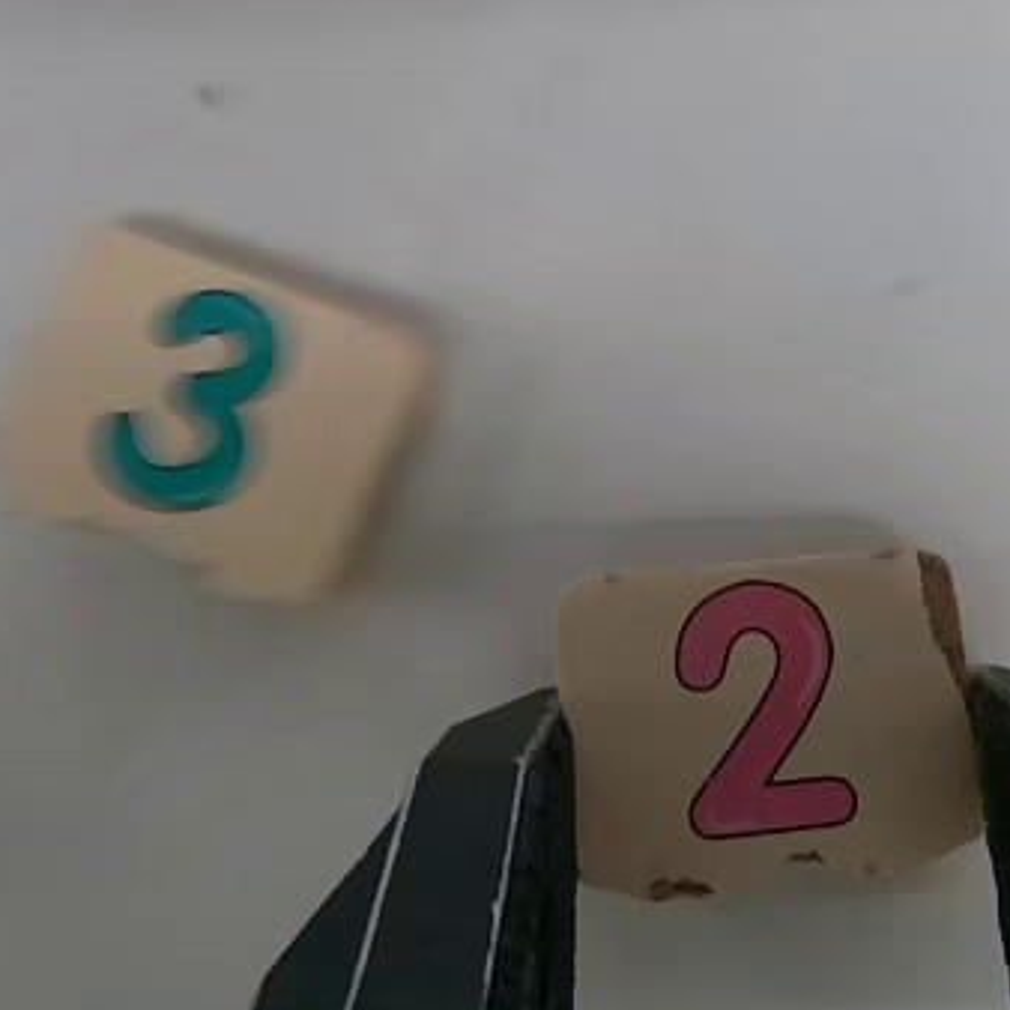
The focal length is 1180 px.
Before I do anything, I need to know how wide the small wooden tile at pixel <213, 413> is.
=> Approx. 37 mm.
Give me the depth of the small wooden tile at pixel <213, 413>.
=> Approx. 109 mm.
